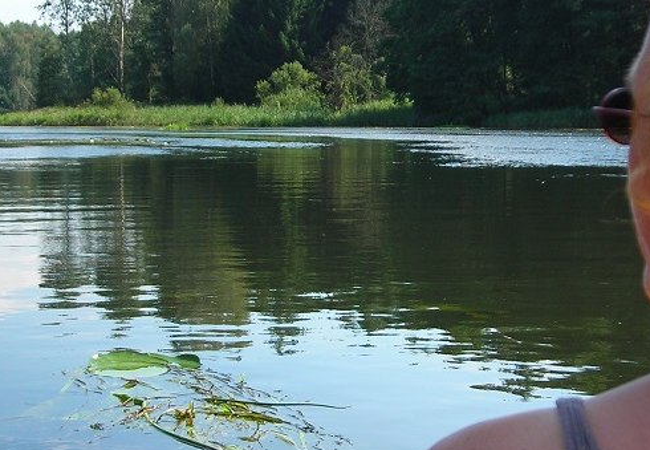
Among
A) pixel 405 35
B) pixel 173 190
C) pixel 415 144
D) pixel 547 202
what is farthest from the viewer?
pixel 405 35

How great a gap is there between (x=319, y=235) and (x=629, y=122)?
402 inches

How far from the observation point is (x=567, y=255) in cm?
986

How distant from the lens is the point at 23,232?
12.1 metres

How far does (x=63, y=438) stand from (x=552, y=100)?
51.3 metres

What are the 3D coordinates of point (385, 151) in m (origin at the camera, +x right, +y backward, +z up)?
(1.36, -28.22, 1.65)

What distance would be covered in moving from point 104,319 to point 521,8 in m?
51.0

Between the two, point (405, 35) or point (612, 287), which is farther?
point (405, 35)

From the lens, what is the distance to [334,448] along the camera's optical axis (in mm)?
4898

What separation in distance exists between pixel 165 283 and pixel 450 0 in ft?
174

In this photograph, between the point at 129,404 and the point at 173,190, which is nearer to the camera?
the point at 129,404

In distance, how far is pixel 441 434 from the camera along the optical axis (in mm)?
4921

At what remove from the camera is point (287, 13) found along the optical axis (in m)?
76.5

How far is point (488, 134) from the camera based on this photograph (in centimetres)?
4261

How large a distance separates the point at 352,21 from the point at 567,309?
7041cm

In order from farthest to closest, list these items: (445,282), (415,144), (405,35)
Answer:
1. (405,35)
2. (415,144)
3. (445,282)

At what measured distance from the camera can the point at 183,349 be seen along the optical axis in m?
6.65

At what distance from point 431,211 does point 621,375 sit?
7.38 meters

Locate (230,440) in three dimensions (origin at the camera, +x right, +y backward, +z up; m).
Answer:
(-0.38, -5.10, -0.86)

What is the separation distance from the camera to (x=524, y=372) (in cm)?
598

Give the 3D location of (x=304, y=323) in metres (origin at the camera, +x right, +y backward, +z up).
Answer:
(-0.12, -7.30, -0.57)

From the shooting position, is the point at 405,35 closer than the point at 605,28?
No

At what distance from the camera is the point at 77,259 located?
10122 millimetres
